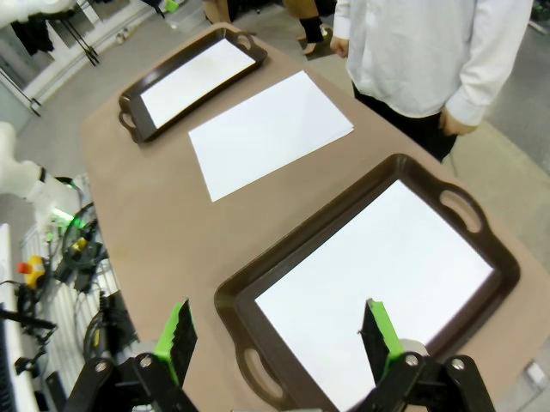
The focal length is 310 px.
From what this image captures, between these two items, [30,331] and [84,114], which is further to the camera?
[84,114]

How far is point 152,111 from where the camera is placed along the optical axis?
74.8 centimetres

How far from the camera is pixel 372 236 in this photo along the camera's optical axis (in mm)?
451

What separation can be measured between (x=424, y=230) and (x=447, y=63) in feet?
1.202

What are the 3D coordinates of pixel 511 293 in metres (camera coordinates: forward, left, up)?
(0.354, -0.349, -0.116)

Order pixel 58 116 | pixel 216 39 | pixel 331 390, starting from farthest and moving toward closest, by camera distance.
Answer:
pixel 58 116
pixel 216 39
pixel 331 390

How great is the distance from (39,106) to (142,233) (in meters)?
4.454

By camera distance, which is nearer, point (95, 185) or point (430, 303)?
point (430, 303)

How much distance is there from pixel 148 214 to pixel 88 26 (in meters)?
4.109

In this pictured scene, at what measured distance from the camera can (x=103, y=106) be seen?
873 millimetres

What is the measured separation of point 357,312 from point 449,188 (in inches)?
9.26

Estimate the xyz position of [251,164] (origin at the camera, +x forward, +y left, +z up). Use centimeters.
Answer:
(58.1, 4.6, 9.6)

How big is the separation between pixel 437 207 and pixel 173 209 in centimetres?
47.8

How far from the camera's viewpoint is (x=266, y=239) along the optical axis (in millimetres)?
504

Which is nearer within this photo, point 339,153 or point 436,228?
point 436,228

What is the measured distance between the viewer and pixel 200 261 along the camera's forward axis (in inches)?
20.46

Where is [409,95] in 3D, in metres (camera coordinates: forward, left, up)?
(0.630, -0.306, 0.274)

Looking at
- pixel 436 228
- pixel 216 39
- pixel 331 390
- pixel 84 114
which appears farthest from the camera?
pixel 84 114

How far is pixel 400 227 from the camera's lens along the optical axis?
1.460ft

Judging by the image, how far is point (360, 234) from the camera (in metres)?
0.457

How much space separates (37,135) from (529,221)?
4561 millimetres

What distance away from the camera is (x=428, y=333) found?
365mm

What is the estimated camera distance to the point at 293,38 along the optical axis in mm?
2159
